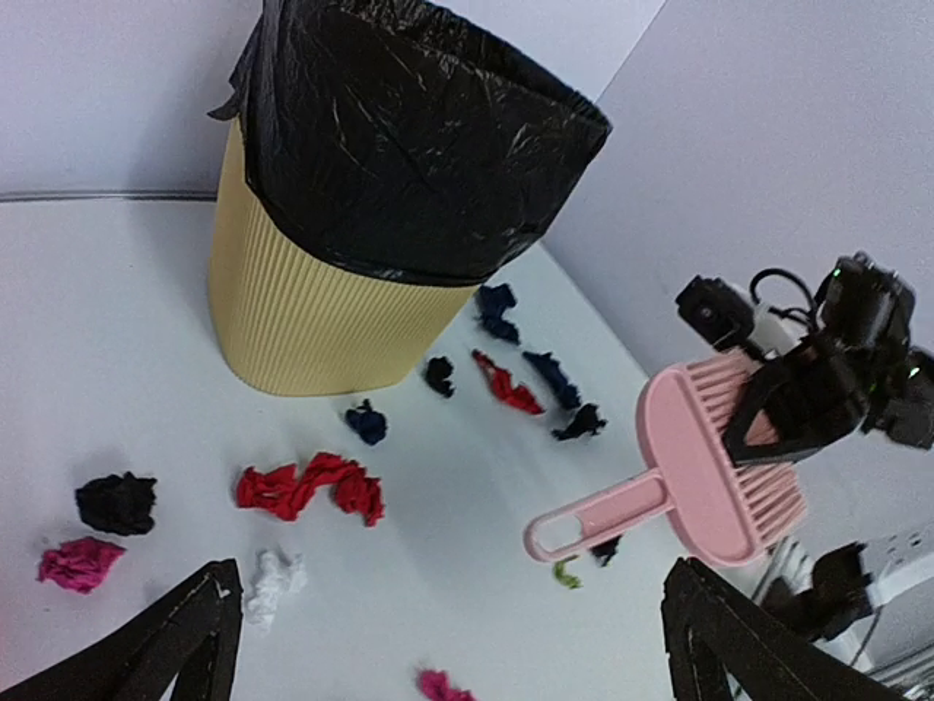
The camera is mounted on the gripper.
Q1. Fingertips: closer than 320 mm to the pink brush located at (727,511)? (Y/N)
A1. Y

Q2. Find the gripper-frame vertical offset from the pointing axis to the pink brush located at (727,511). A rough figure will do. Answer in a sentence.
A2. The up/down move of the end effector in its own frame that lines it up with the pink brush located at (727,511) is 88 mm down.

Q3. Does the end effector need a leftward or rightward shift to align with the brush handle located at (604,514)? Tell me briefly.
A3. Right.

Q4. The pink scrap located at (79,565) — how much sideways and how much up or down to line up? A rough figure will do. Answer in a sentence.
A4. Slide 225 mm to the left and 128 mm down.

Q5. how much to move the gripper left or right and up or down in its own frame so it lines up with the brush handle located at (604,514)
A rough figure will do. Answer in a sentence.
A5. To center the brush handle located at (604,514) on the tool axis, the gripper moves 68 mm to the right and 71 mm down.

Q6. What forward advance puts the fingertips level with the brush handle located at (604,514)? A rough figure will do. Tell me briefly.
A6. 94 mm in the pointing direction.

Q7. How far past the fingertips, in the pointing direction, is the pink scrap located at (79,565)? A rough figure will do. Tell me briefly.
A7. 79 mm.

